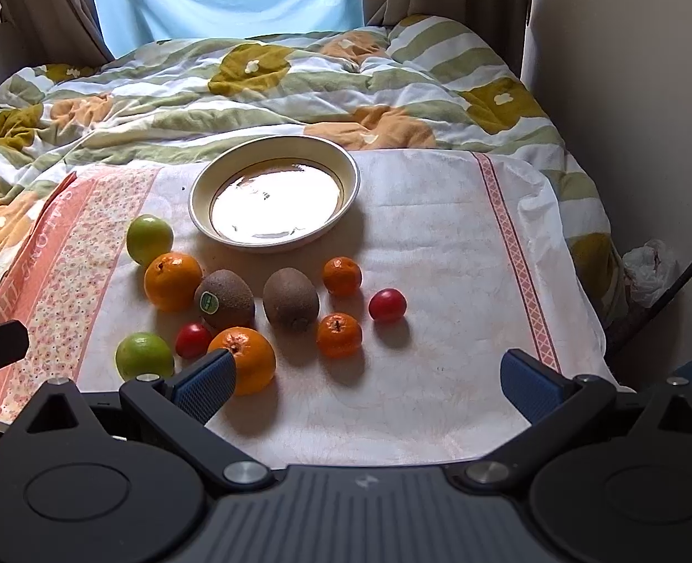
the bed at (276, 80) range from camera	97.4 cm
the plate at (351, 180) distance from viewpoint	46.9 cm
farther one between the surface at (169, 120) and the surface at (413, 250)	the surface at (169, 120)
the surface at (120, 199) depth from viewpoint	51.4 cm
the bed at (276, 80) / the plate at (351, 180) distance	67.2 cm
